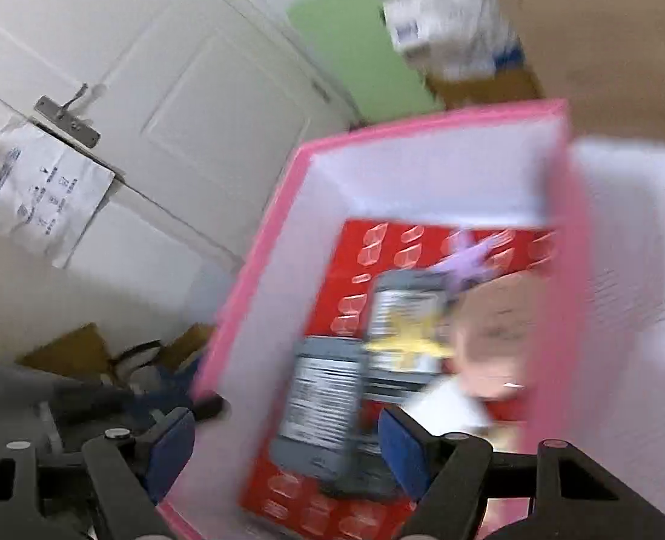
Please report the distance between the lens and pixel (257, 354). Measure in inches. Somewhere near 13 in.
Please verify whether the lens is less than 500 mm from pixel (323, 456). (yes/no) Yes.
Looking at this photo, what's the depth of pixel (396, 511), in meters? Approximately 0.25 m.
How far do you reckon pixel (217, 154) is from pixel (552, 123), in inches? Straight line: 49 in.
